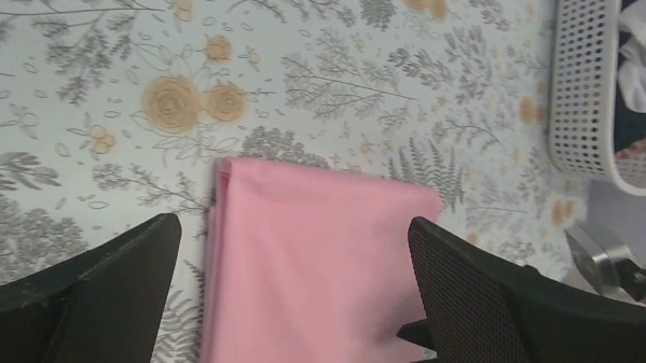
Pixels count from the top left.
Is the pink cloth near column 314, row 290 beyond where the jaws end up after a 10 cm advance along their pointing direction?
No.

Relative to the TCP, is the pink cloth near column 314, row 290 off to the right?
Yes.

